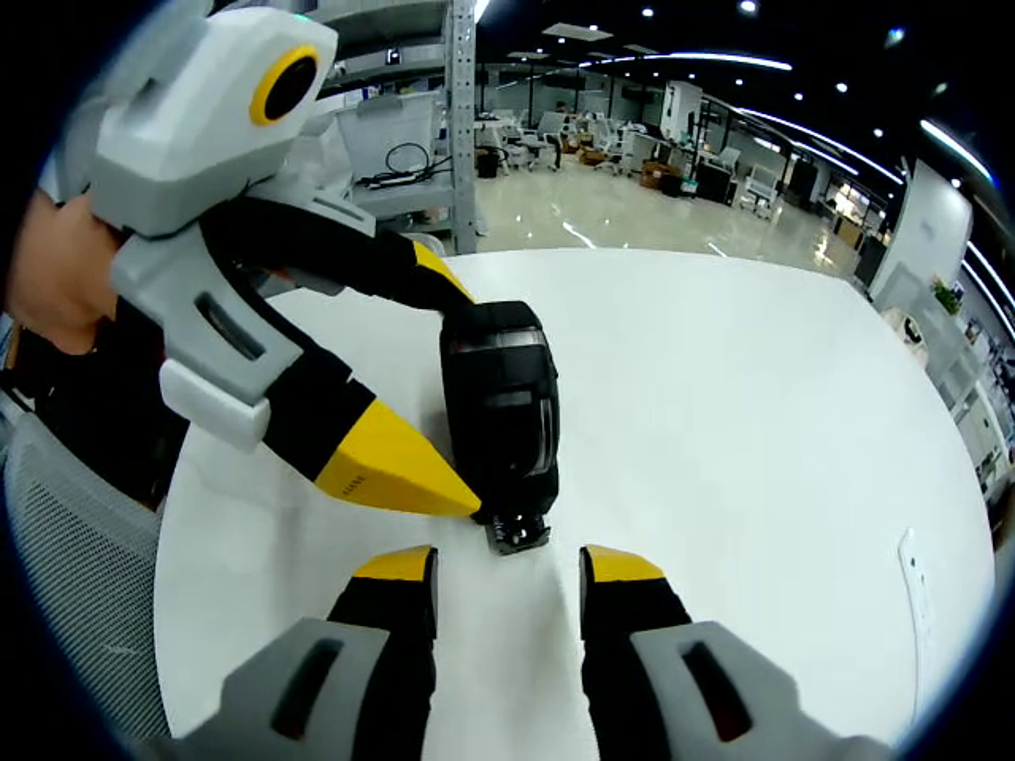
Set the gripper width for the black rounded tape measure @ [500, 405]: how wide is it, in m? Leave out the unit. 0.044
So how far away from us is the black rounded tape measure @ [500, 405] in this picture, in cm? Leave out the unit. 12.3
